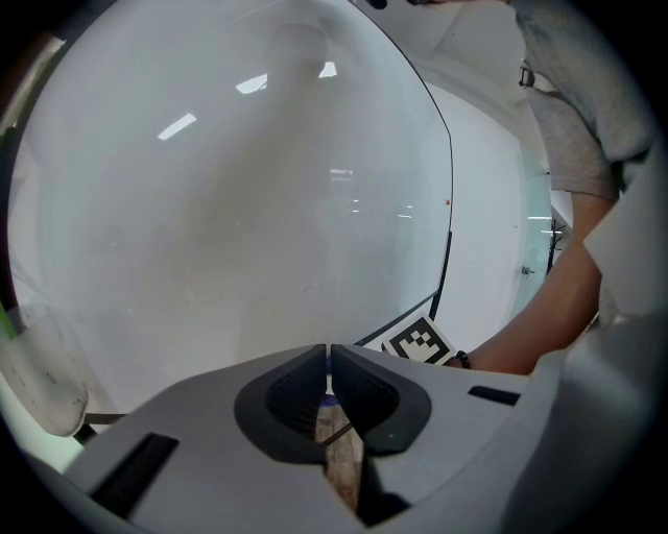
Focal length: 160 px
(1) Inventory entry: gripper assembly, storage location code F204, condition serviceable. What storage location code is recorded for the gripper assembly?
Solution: The recorded storage location code is F204.
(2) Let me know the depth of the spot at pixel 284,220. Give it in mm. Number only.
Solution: 154
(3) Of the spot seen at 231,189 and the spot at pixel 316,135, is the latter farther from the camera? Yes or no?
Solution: yes
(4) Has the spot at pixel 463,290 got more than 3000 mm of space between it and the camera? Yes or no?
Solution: no
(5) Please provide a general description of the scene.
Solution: The photo is a wide-angle view dominated by a large, glossy surface that reflects several bright lights. The gripper occupies the lower part of the frame, while a person's arm extends along the right side. Pale walls and a glass panel appear in the background.
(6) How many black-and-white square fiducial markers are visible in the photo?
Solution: There is one such marker visible.
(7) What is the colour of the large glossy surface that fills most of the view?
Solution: White or pale grey.
